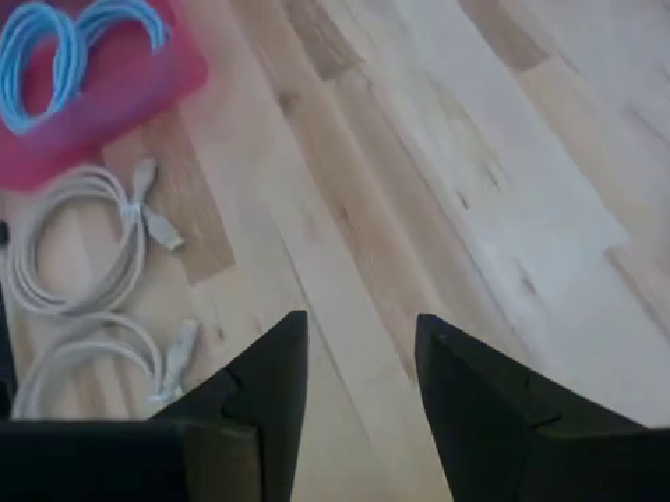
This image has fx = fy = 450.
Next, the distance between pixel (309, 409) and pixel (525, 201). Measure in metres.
~0.219 m
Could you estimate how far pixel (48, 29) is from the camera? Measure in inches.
I'd estimate 18.0 in.
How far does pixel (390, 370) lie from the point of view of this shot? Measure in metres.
It's roughly 0.326 m from the lens.
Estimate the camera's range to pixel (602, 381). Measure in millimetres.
294 mm or so.
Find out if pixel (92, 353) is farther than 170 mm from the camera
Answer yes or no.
yes
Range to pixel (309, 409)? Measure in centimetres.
Close to 33.1 cm.
